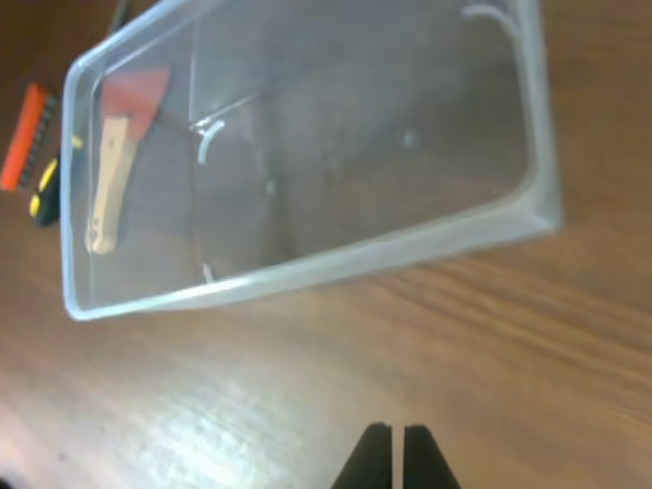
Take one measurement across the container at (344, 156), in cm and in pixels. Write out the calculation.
Physical size ≈ 32.5 cm
Edge pixels: (63, 166), (549, 115)
Size in the image = √((549 − 63)² + (166 − 115)²) = 489 px
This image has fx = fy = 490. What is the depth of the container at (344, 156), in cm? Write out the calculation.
Depth = focal length × physical size / size in the image = 490 × 32.5 / 489 = 32.6 cm
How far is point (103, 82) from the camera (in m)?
0.354
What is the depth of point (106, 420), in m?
0.444
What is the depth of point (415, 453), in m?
0.080
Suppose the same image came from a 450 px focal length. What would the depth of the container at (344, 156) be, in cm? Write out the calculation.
Depth = focal length × physical size / size in the image = 450 × 32.5 / 489 = 29.9 cm
